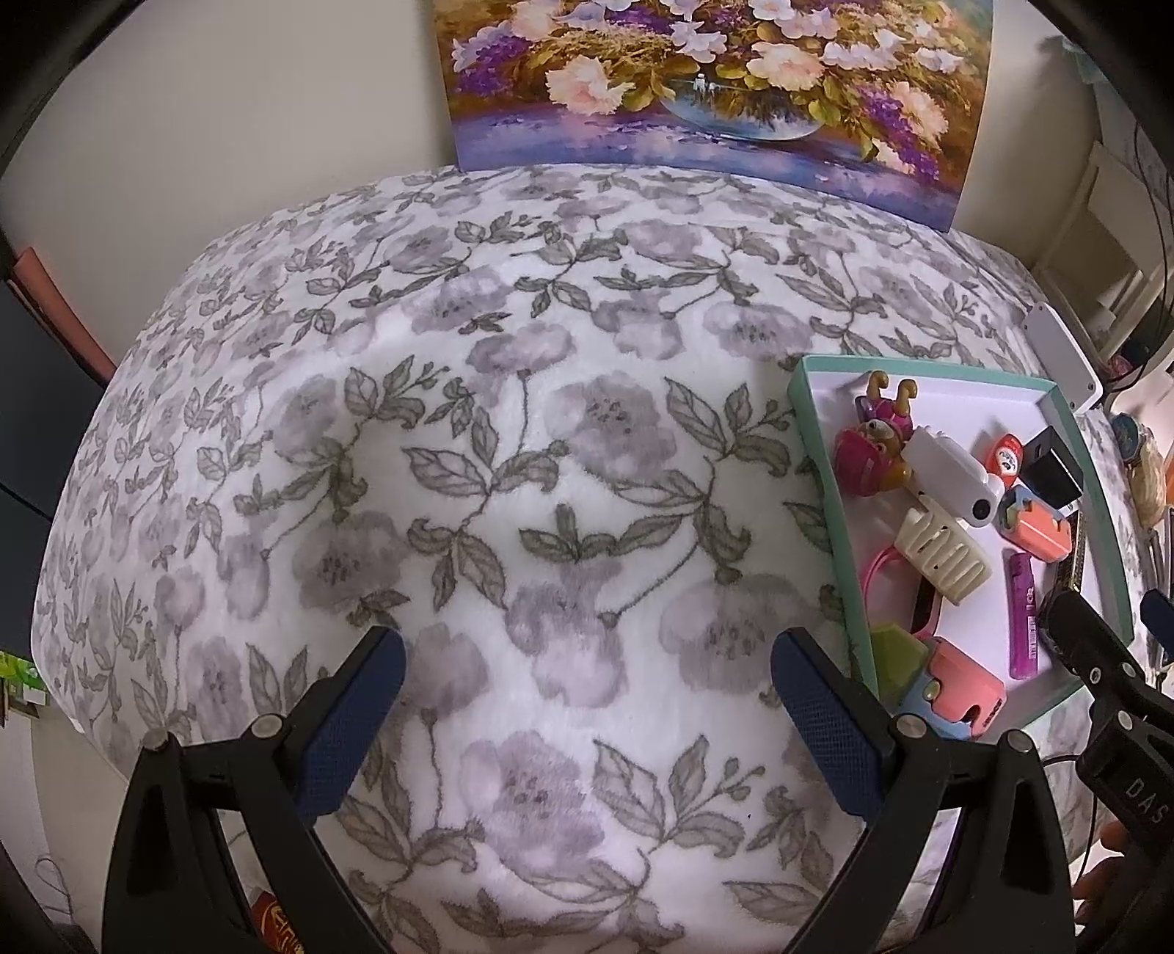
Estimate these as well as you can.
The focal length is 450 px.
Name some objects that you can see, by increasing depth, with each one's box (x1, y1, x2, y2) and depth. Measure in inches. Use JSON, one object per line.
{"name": "white plastic device", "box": [902, 427, 1005, 528], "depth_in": 6.0}
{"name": "white plastic device", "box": [894, 500, 993, 605], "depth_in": 6.5}
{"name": "pink toy figure", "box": [833, 419, 912, 497], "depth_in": 7.5}
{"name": "pink toy figure", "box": [856, 370, 918, 443], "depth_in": 7.9}

